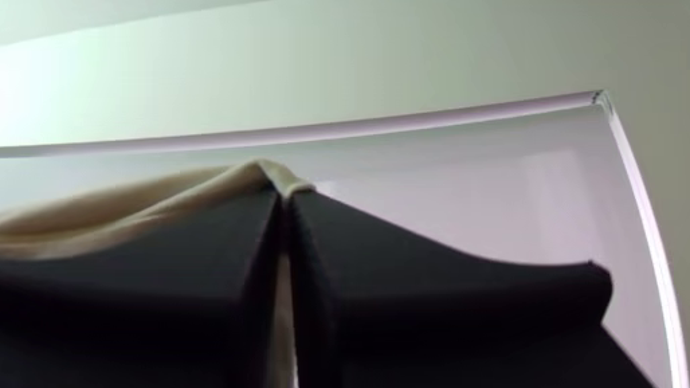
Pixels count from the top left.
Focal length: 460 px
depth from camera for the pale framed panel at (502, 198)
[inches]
Approximately 32.3 inches.
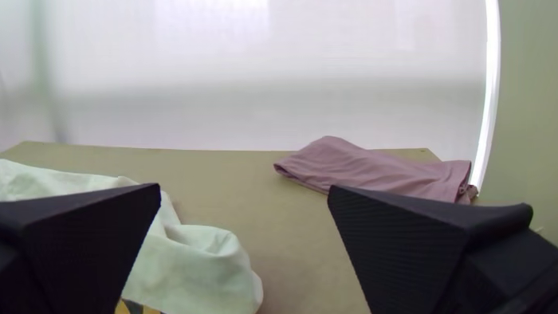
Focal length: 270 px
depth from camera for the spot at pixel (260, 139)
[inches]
Approximately 25.1 inches.
